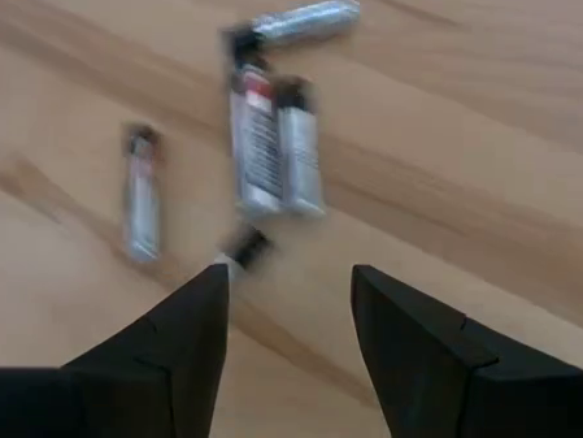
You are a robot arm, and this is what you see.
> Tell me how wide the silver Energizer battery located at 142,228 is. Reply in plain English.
About 11 mm, judging by the image.
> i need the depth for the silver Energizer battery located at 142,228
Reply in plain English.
It's roughly 140 mm from the lens.
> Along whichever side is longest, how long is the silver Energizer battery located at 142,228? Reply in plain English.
close to 48 mm
